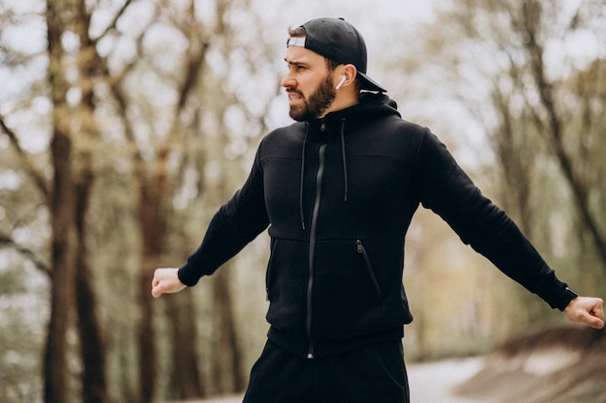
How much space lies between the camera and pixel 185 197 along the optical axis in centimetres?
1908

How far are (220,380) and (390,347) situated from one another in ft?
69.5

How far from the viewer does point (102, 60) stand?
13.6 meters

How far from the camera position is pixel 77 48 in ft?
38.5

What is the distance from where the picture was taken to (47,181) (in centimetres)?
1356

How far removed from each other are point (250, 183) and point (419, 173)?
767 mm

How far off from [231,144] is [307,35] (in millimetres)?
15420

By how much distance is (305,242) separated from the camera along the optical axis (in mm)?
2924

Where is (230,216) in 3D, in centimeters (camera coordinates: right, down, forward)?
(-31, 7, 347)

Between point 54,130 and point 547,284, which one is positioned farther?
point 54,130

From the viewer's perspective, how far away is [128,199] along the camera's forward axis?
17.2 meters

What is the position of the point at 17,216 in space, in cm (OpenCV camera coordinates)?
(-489, 27, 1401)

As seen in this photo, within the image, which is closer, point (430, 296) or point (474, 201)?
point (474, 201)

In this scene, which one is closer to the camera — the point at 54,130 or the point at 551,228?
the point at 54,130

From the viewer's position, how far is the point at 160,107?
17.9 metres

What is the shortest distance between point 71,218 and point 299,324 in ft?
30.9

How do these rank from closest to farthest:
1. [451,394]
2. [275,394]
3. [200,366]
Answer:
[275,394] → [451,394] → [200,366]

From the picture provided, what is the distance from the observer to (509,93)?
54.9 feet

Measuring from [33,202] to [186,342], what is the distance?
716 centimetres

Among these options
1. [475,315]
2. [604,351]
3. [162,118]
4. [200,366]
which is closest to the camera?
[604,351]

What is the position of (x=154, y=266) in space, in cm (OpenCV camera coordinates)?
(-303, 132, 1666)

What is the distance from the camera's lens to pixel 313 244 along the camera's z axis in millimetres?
2891

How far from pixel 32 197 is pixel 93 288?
2.03 meters
